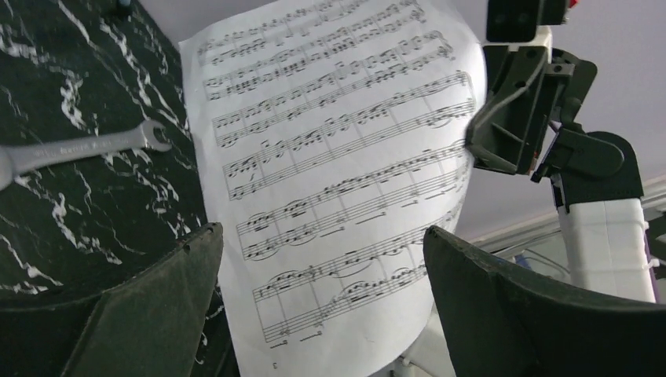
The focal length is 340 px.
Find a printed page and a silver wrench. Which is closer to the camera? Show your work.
Printed page: at (336, 86), depth ≈ 23.7 cm
Silver wrench: at (21, 159), depth ≈ 27.3 cm
Compare the depths: 23.7 < 27.3
Closer: printed page
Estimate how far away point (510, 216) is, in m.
0.69
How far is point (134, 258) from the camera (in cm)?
33.2
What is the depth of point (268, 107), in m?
0.24
